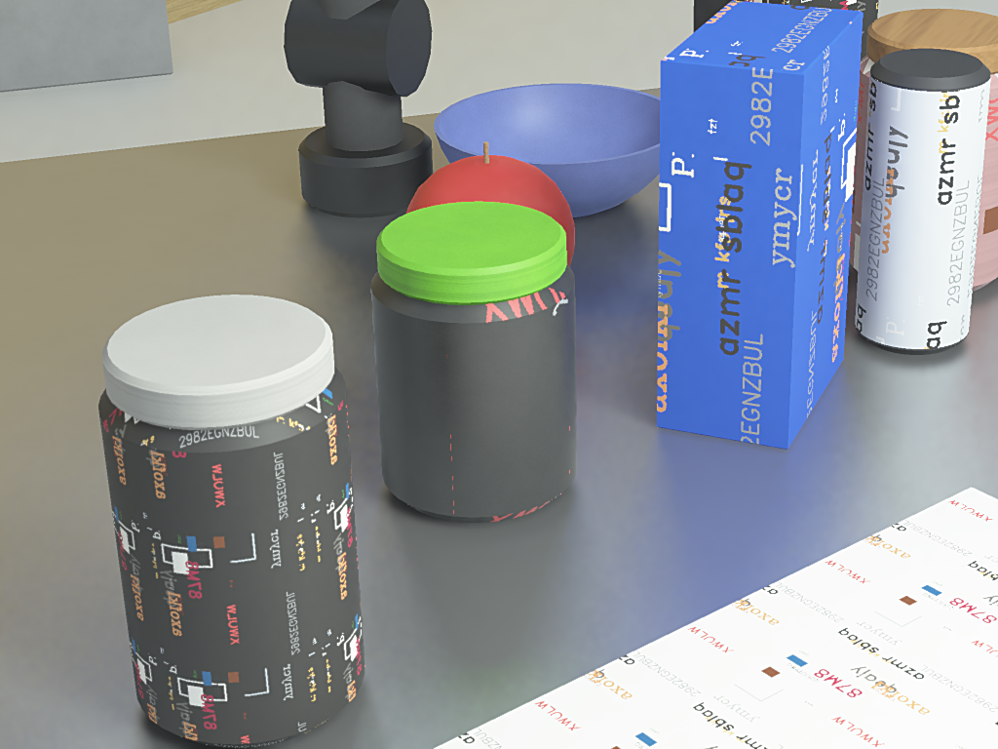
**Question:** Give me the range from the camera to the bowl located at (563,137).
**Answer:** 1.14 metres.

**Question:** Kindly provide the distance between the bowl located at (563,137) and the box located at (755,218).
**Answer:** 0.37 metres.

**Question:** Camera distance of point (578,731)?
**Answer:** 0.64 metres.

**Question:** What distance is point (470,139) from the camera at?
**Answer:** 1.11 metres.

